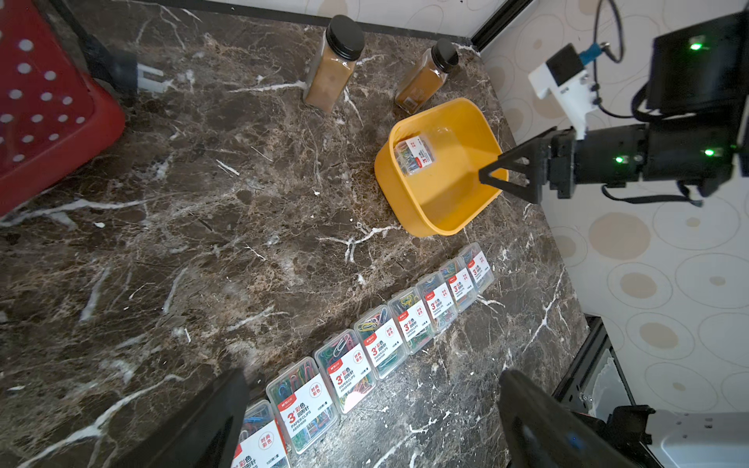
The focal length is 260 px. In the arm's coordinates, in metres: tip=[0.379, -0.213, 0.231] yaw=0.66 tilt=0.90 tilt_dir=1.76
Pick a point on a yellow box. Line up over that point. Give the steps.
Yellow box: pixel (435, 200)
Spot straight below the gripper: (269, 342)
Error right in the picture ≈ 0.245 m
Error up in the picture ≈ 0.203 m
Picture right, in the arm's axes = (cos(yaw), sin(yaw)) = (cos(0.66), sin(0.66)) = (0.790, 0.613)
Picture up, in the arm's axes = (-sin(yaw), cos(yaw)) = (-0.613, 0.790)
Move = error right × picture right + error up × picture up = 0.245 × (0.790, 0.613) + 0.203 × (-0.613, 0.790) = (0.069, 0.311) m
Target = tip + move = (0.379, -0.213) + (0.069, 0.311) = (0.448, 0.098) m
Length of the move = √(0.069² + 0.311²) = 0.319 m
Lined up before moving (within 0.02 m)? 0.319 ≥ 0.02, so no
